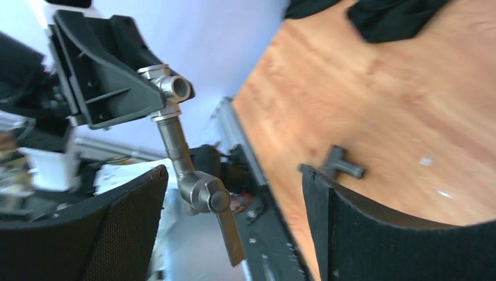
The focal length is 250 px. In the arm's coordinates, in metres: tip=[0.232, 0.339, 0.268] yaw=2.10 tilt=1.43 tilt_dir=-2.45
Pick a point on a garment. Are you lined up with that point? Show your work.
Garment: pixel (388, 20)
Spot straight below the gripper: (407, 221)
Gap right in the picture ≈ 0.062 m, after correcting for the viewing angle (in raw pixels, the point is left of the landing spot)
Gap up in the picture ≈ 0.261 m
Picture right, in the arm's axes = (cos(yaw), sin(yaw)) = (cos(2.10), sin(2.10)) = (-0.505, 0.863)
Picture up, in the arm's axes = (-sin(yaw), cos(yaw)) = (-0.863, -0.505)
Move = gap right · picture right + gap up · picture up = 0.062 · (-0.505, 0.863) + 0.261 · (-0.863, -0.505) = (-0.257, -0.078) m
Target = tip + move = (0.232, 0.339) + (-0.257, -0.078) = (-0.025, 0.261) m
Length of the move = √((-0.257)² + (-0.078)²) = 0.269 m
Lined up (within 0.02 m)? 0.269 ≥ 0.02, so no
